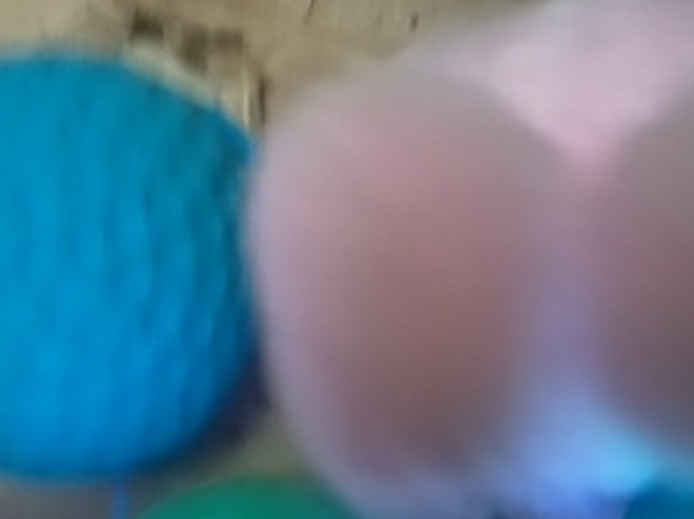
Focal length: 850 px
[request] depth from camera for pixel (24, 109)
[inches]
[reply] 3.1 in from the camera.
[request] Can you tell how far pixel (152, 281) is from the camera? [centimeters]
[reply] It's about 7.9 cm away.
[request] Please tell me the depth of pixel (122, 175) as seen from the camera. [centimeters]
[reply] Roughly 7.9 cm.
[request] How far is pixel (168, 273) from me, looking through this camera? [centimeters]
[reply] Pixel (168, 273) sits about 8.0 cm away.
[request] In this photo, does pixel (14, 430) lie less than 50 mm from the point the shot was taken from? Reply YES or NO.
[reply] NO.
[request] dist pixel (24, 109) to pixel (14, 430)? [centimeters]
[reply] That's roughly 3.0 cm.
